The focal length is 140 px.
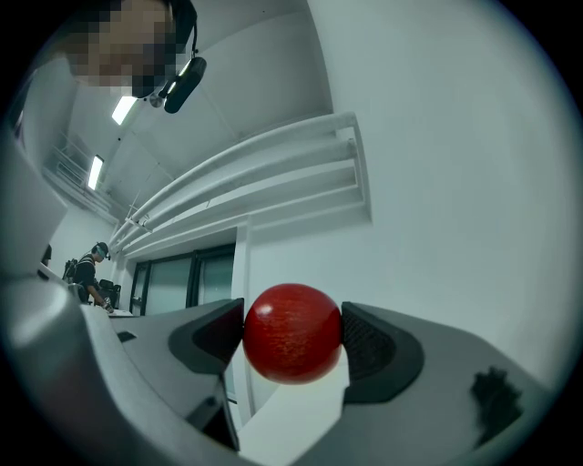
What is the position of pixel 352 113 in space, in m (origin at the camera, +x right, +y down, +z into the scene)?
(0.342, -0.683, 0.605)

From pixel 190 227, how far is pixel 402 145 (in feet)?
6.687

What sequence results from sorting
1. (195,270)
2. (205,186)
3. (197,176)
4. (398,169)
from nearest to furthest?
1. (398,169)
2. (197,176)
3. (205,186)
4. (195,270)

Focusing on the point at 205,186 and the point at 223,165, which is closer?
the point at 223,165

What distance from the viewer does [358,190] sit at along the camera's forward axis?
3.290 ft

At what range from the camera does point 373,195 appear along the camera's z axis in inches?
29.46

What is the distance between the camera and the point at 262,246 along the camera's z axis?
1.063 meters

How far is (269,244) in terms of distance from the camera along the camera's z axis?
3.449ft

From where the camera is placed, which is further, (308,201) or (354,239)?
(308,201)

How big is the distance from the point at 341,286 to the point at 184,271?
2.099 meters

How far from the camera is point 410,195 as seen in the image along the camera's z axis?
16.25 inches

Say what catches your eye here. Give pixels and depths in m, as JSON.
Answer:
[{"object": "red apple", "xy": [291, 333], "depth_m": 0.071}]

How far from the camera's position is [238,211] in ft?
4.321

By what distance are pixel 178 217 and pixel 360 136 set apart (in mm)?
2047

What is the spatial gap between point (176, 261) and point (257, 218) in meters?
1.813

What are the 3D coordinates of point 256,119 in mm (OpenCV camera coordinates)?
(-497, -1527, 1523)

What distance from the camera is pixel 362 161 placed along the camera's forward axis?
2.509 ft

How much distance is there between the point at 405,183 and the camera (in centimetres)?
42.1
